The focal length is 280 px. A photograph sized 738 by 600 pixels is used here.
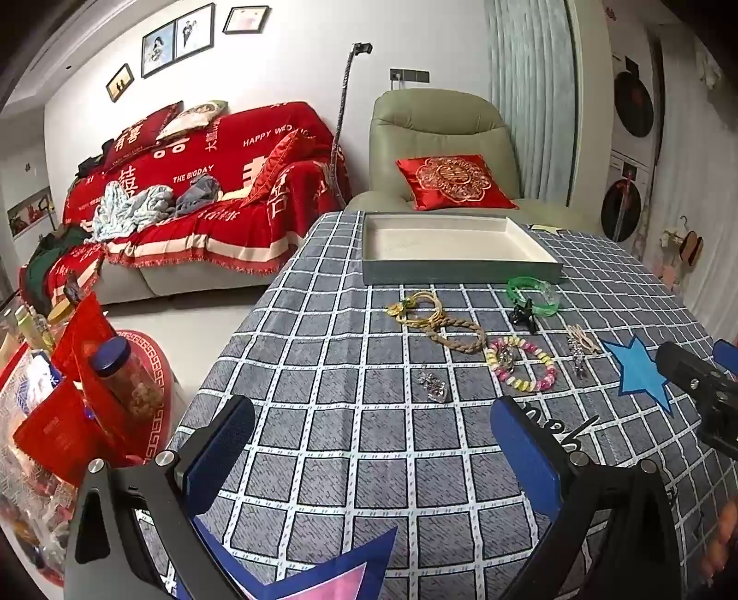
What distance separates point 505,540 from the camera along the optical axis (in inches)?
4.73

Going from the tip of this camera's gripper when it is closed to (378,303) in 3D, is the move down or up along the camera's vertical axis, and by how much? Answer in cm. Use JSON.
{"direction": "up", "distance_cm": 4.9}

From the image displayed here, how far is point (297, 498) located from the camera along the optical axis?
15.4 centimetres

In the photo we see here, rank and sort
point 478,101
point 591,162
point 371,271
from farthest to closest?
point 478,101
point 591,162
point 371,271

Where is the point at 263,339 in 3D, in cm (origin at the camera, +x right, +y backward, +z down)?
(-11.3, -27.9, 2.4)

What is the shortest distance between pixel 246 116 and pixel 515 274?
67.11 inches

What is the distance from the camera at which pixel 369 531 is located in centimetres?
13.6

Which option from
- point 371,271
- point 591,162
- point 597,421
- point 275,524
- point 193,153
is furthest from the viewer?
point 193,153

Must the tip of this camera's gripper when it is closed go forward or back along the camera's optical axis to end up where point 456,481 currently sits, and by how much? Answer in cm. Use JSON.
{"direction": "forward", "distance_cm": 3.0}

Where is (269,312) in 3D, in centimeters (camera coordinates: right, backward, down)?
(-11.8, -31.3, -0.4)

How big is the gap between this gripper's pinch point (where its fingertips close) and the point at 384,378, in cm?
11.0

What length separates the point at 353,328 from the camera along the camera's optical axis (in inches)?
11.52

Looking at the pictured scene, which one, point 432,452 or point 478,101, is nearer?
point 432,452

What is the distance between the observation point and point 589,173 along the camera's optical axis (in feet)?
3.24

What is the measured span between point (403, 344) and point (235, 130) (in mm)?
1705

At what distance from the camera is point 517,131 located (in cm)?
119.1

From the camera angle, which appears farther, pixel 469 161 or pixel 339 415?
pixel 469 161

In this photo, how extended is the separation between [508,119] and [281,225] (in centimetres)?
142.7

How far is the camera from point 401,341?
0.27m

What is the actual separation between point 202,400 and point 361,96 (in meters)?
1.89

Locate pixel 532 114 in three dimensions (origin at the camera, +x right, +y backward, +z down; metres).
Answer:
(0.818, -1.005, -1.027)

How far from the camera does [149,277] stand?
1.07 metres

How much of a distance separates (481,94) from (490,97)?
0.07 meters

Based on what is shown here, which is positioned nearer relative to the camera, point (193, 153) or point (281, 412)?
point (281, 412)

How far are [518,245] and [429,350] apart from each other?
0.33 metres

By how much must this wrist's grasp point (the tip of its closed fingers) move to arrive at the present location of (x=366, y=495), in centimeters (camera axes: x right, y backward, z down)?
(-0.4, -2.6, 8.0)

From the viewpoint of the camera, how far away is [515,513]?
13.4 centimetres
